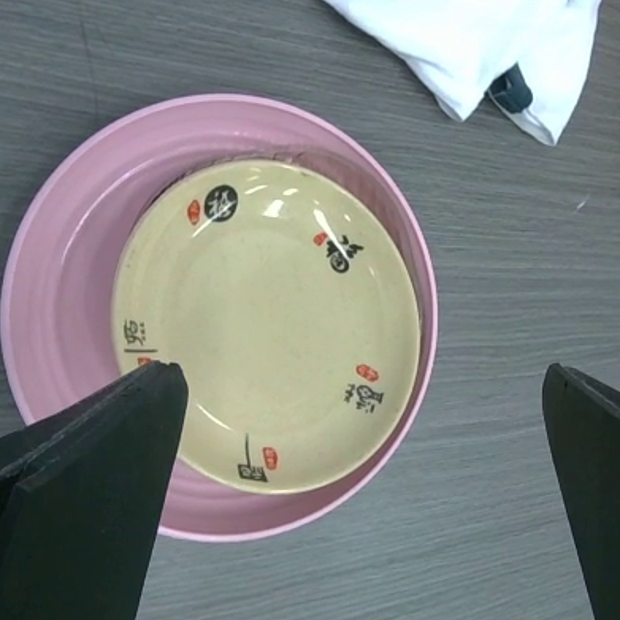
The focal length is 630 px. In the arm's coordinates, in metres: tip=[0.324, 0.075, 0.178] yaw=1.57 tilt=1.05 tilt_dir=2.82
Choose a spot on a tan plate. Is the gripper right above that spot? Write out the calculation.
Tan plate: at (264, 279)
Spot straight below the gripper: (205, 364)
Offset right in the image ≈ 0.028 m
Offset up in the image ≈ 0.040 m
Image right, in the arm's axes = (cos(yaw), sin(yaw)) = (cos(1.57), sin(1.57)) = (0.001, 1.000)
Image up, in the arm's axes = (-sin(yaw), cos(yaw)) = (-1.000, 0.001)
Move = offset right * image right + offset up * image up = 0.028 * (0.001, 1.000) + 0.040 * (-1.000, 0.001) = (-0.040, 0.028) m
Goal = tip + move = (0.324, 0.075) + (-0.040, 0.028) = (0.284, 0.103) m
Distance to move = sqrt((-0.040)^2 + 0.028^2) = 0.049 m
Lined up (within 0.02 m)? 0.049 >= 0.02, so no
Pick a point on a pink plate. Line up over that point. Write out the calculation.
Pink plate: at (83, 214)
Spot straight below the gripper: (205, 364)
Offset right in the image ≈ -0.053 m
Offset up in the image ≈ 0.062 m
Image right, in the arm's axes = (cos(yaw), sin(yaw)) = (cos(1.57), sin(1.57)) = (0.001, 1.000)
Image up, in the arm's axes = (-sin(yaw), cos(yaw)) = (-1.000, 0.001)
Move = offset right * image right + offset up * image up = -0.053 * (0.001, 1.000) + 0.062 * (-1.000, 0.001) = (-0.062, -0.053) m
Goal = tip + move = (0.324, 0.075) + (-0.062, -0.053) = (0.262, 0.022) m
Distance to move = sqrt((-0.062)^2 + (-0.053)^2) = 0.082 m
Lined up before moving (within 0.02 m)? 0.082 >= 0.02, so no
